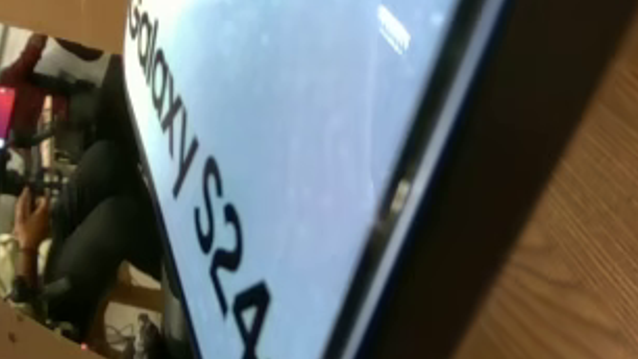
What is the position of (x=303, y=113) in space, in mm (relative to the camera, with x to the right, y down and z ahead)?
(-1, -5, 50)

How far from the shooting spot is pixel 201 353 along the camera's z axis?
0.219 feet

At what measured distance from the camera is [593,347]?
0.395 meters

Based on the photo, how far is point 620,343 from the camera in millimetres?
382

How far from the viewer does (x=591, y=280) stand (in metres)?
0.402

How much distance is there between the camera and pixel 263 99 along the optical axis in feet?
0.180

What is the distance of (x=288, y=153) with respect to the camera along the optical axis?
0.051 m

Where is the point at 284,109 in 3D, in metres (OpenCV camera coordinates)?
(-0.003, -0.005, 0.052)

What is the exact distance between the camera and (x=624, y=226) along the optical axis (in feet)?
1.279

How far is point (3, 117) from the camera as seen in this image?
3.272 m

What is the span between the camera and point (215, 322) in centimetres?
6.4
